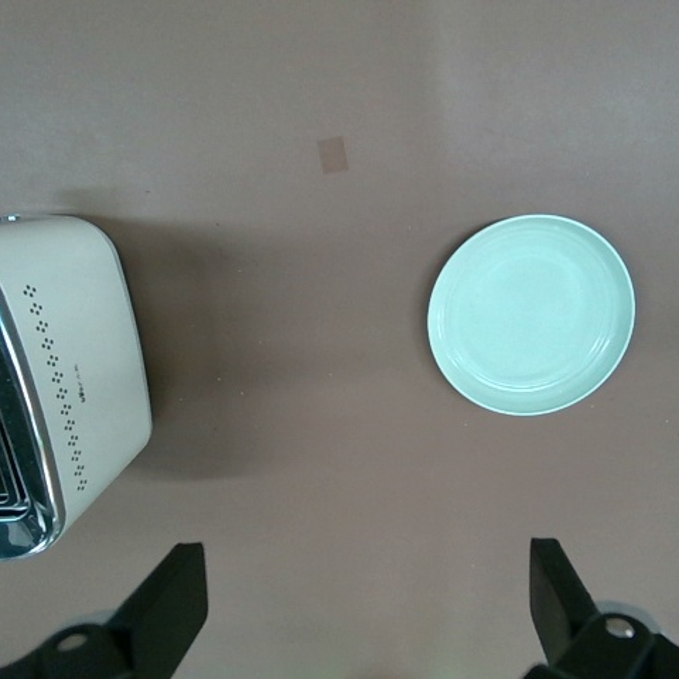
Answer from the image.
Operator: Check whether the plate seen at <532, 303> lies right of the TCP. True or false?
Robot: True.
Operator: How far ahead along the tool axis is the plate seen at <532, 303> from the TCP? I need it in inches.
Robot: Around 15.0 inches.
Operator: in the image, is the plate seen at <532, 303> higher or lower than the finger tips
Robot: Higher.
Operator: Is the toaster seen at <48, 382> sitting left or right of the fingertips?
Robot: Left.
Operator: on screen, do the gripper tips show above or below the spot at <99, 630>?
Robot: Above.
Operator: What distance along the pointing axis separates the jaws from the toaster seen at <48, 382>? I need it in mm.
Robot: Around 235 millimetres.
